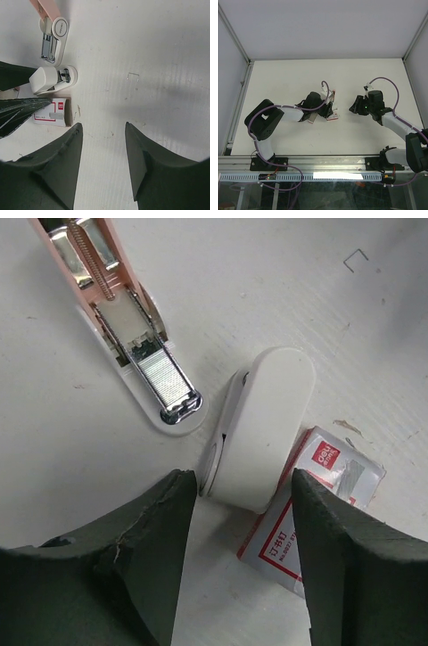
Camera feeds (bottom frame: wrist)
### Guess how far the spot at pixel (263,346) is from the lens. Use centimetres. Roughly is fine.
~17 centimetres

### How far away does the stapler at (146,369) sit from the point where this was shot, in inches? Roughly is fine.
~5 inches

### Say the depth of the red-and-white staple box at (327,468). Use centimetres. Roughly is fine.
~15 centimetres

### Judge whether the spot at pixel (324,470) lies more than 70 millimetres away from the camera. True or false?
True

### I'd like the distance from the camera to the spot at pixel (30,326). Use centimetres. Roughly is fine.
~15 centimetres

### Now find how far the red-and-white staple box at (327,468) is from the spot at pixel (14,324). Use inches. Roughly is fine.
~6 inches

